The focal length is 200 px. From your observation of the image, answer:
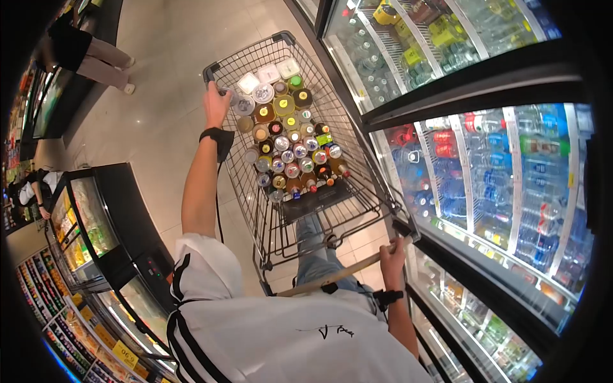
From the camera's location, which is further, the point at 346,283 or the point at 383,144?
the point at 383,144

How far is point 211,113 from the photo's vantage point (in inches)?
16.88

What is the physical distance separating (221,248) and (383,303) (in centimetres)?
46.7

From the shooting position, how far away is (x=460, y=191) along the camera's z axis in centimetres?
71.2

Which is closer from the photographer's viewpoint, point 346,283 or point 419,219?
point 346,283

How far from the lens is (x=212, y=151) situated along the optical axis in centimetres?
39.3

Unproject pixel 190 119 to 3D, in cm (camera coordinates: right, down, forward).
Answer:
(-87.4, -52.4, 132.3)

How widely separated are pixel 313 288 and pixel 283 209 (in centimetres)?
36.6

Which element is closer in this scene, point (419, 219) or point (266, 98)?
point (266, 98)

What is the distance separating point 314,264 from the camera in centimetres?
69.7

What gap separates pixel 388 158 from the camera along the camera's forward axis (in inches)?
40.22

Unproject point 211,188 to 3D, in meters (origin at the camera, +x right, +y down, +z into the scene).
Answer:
(-0.181, 0.007, 0.371)

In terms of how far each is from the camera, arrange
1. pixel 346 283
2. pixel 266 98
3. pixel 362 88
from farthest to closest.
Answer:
pixel 362 88 > pixel 266 98 > pixel 346 283

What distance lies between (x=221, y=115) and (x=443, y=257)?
0.95 m

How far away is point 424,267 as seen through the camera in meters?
1.08

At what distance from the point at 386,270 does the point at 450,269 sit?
1.340ft

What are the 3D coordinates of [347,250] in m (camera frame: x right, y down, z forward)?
(0.371, 0.523, 1.467)

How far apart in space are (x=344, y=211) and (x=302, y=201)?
0.54m

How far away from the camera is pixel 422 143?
2.617 feet

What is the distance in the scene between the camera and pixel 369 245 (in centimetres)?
145.5

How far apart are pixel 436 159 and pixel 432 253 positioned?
0.46 m

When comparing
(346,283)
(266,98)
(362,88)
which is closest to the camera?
(346,283)

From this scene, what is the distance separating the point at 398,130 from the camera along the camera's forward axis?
100.9 cm
